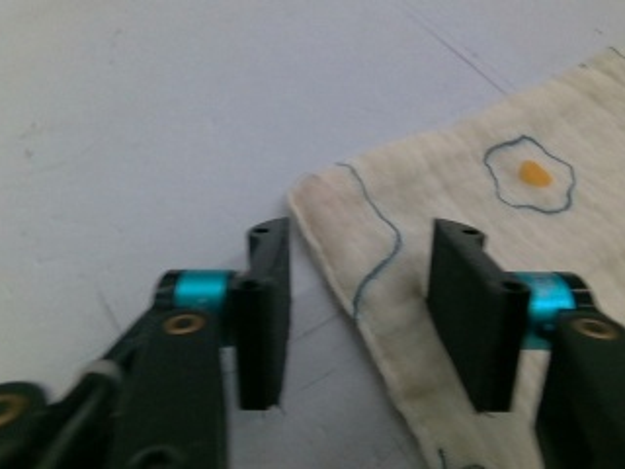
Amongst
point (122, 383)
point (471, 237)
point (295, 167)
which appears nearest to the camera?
point (122, 383)

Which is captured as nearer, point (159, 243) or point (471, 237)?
point (471, 237)

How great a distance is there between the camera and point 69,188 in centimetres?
12.9

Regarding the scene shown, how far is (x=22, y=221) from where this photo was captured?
0.123 meters

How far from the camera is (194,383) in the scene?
5.6cm

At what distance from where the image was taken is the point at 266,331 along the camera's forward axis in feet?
0.241

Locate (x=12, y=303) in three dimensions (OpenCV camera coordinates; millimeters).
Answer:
(-78, 18, 111)

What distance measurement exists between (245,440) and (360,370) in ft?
0.100

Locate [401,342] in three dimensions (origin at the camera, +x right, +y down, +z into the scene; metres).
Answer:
(0.019, 0.023, 0.089)

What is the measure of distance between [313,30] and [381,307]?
12.4 cm

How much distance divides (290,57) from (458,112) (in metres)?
0.065

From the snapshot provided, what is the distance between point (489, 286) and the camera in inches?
2.80

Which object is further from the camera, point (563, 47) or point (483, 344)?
point (563, 47)

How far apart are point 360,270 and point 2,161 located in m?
0.119

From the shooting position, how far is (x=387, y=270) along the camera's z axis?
0.098 meters

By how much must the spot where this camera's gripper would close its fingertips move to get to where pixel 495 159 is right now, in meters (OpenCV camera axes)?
(0.042, -0.030, 0.011)

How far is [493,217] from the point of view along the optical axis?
0.357 ft

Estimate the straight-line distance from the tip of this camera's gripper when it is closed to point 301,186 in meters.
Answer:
0.027

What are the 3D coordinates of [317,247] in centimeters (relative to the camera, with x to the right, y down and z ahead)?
(0.1, 0.3, 10.2)

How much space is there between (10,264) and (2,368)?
0.029m

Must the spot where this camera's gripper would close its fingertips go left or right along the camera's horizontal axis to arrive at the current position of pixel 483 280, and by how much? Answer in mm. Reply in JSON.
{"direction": "right", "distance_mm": 18}

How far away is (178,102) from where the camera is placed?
0.148 meters

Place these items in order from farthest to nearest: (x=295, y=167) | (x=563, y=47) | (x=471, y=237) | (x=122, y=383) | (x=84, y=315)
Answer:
(x=563, y=47), (x=295, y=167), (x=84, y=315), (x=471, y=237), (x=122, y=383)

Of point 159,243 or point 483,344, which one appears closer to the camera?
point 483,344

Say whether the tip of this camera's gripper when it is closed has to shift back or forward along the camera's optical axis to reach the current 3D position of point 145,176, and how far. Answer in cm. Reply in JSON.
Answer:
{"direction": "forward", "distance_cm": 1.8}

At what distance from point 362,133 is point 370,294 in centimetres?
6.6

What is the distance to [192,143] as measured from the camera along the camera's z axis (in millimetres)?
138
